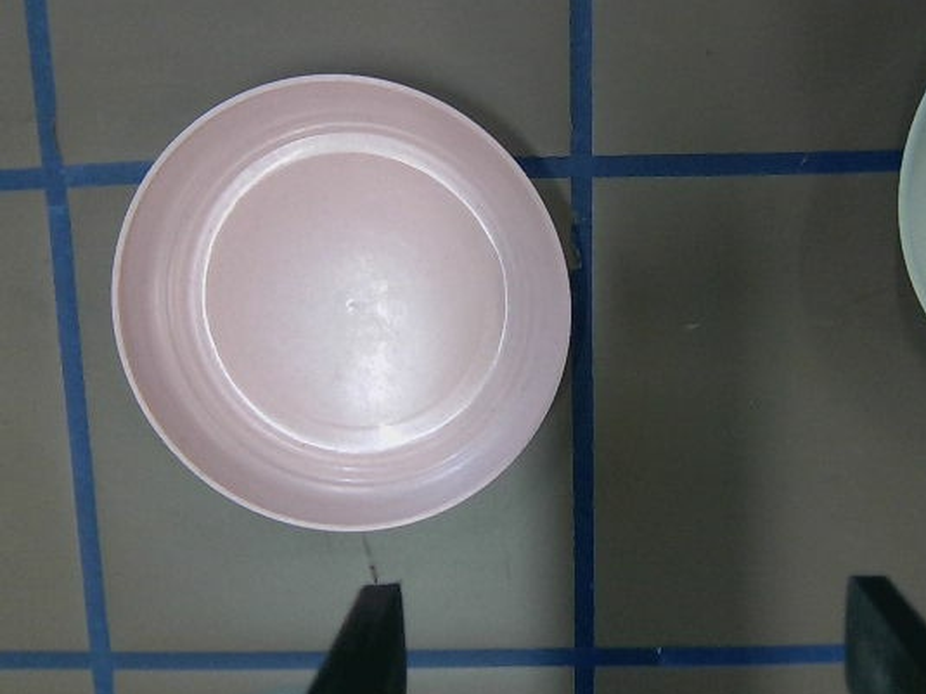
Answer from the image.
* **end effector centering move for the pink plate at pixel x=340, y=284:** 115 millimetres left, then 49 millimetres up
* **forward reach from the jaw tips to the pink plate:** 218 millimetres
